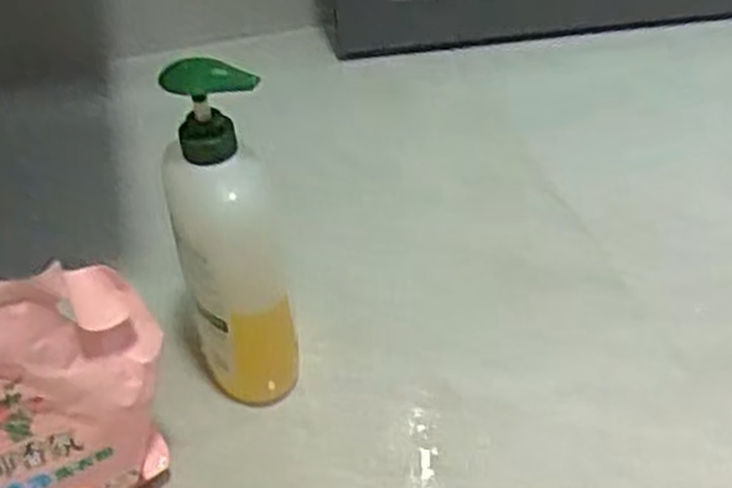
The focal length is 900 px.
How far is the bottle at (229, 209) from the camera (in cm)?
61.4
